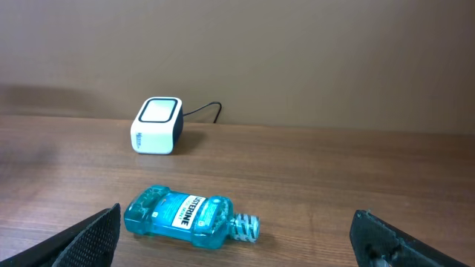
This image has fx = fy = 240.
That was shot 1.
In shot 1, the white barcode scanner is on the left.
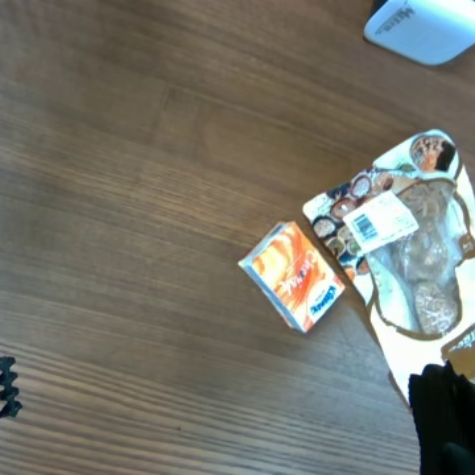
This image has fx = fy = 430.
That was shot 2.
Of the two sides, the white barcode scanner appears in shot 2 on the right.
